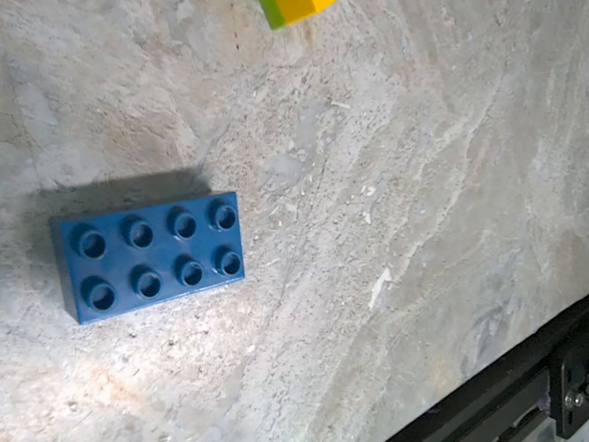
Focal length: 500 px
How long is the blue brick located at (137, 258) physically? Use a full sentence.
Physically, the blue brick located at (137, 258) is about 6.3 centimeters in length.
